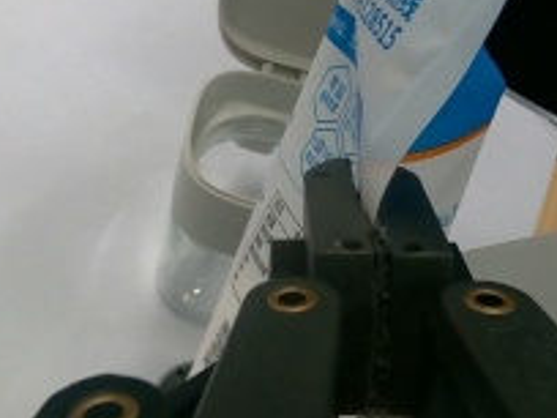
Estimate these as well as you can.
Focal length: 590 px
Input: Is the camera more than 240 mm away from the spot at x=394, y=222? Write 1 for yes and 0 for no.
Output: 0
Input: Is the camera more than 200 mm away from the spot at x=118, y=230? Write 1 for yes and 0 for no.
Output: 1
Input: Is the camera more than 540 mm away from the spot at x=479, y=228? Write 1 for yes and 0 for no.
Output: 0
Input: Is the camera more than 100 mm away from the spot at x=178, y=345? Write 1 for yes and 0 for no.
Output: 1
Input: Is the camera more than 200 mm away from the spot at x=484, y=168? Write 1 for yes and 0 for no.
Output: 1
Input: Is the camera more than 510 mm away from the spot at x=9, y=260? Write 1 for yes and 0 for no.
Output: 0
